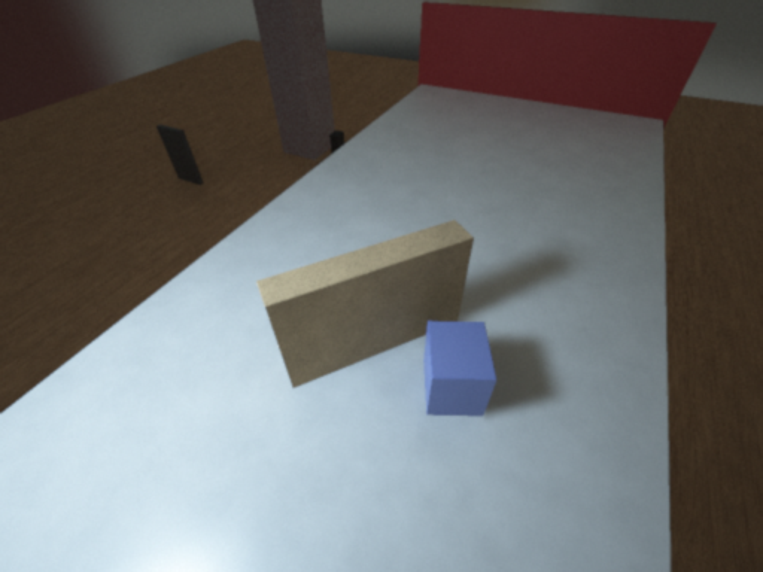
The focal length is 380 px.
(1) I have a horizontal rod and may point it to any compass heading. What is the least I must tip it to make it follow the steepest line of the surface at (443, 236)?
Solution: approx. 0°
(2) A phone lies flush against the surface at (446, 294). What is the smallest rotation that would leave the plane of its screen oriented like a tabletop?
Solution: approx. 90°
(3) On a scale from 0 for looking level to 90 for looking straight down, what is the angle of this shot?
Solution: approx. 45°
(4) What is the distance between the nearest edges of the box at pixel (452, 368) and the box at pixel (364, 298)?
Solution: approx. 3.4 cm
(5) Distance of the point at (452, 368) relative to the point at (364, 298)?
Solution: approx. 12.0 cm
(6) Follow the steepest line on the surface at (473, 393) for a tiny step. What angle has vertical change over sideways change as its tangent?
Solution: approx. 90°
